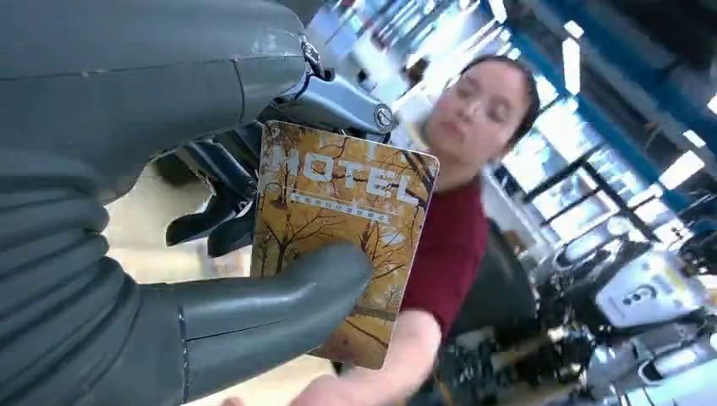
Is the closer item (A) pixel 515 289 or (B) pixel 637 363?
(A) pixel 515 289

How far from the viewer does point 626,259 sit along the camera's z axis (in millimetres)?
1418

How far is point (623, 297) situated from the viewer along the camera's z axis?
54.54 inches

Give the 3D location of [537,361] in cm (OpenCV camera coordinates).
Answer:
(78.9, 71.4, 163.9)

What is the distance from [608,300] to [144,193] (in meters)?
1.61

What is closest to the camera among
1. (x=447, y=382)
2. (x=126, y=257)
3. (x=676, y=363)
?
(x=126, y=257)

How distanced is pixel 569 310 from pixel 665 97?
1.90 meters

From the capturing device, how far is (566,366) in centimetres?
155.2

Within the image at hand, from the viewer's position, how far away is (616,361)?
1.43m

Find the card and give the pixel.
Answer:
[338,212]

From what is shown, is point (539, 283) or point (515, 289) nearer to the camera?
point (515, 289)

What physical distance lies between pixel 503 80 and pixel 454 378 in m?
1.77

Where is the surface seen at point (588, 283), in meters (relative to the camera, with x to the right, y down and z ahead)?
(0.931, 0.326, 1.489)

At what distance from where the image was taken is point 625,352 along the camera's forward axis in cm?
142.0

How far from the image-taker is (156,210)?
18.93 inches

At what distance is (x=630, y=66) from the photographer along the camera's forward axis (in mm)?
2540

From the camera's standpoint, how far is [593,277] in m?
1.48

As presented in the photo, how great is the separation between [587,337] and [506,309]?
1.07 metres
